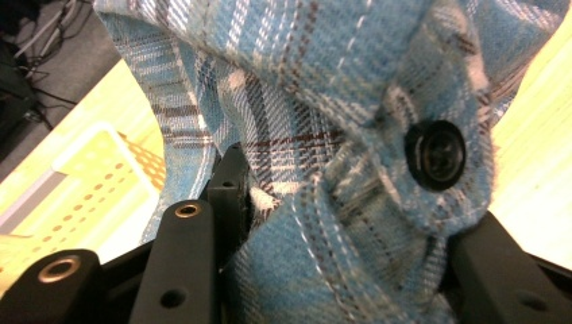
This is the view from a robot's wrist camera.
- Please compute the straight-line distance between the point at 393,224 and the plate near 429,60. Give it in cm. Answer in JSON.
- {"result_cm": null}
- Camera-to-point at 70,254 range (cm)? Answer in JSON.
- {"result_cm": 6.4}
- Give the pixel coordinates of the basket. Answer in JSON.
- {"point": [101, 177]}
